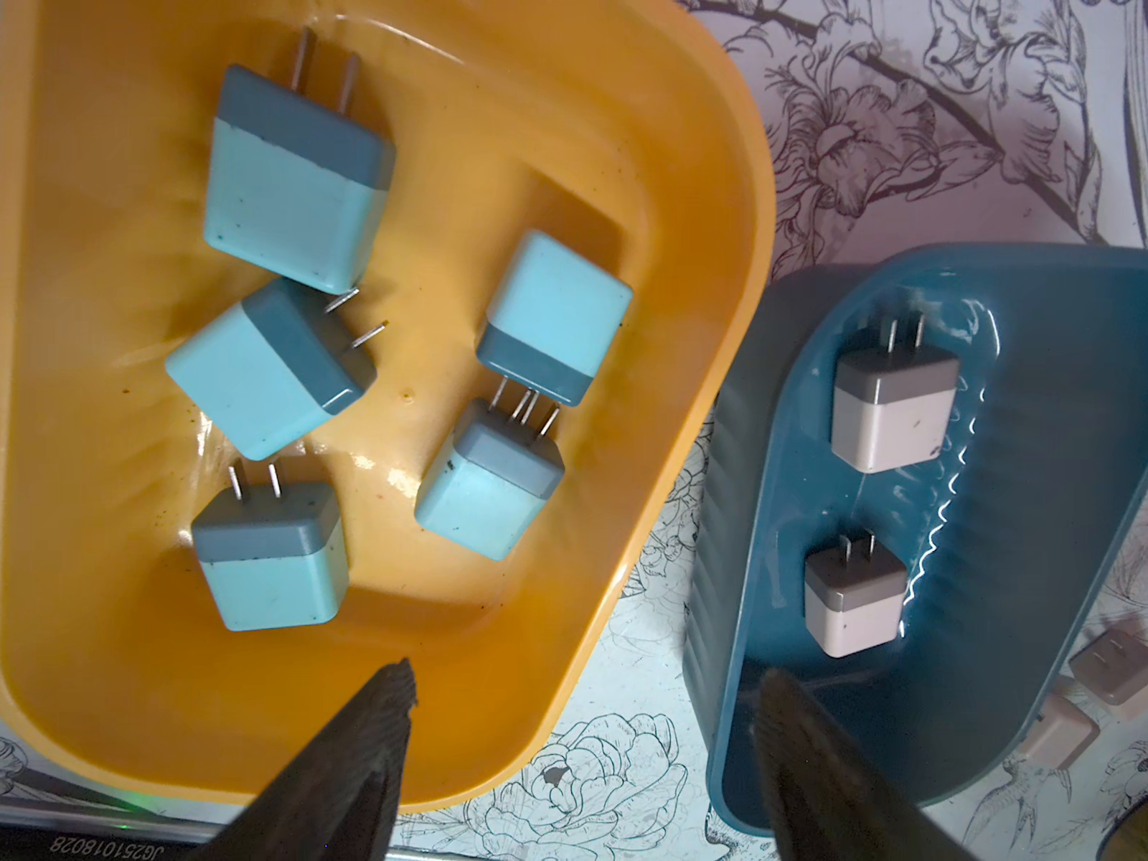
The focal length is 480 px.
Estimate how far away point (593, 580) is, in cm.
16.6
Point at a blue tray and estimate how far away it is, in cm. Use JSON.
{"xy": [1071, 327], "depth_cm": 19.7}
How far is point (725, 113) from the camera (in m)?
0.116
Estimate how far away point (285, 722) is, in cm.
17.9
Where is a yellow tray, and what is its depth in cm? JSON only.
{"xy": [569, 118], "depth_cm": 16.5}
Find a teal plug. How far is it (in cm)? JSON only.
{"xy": [267, 539], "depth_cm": 16.9}
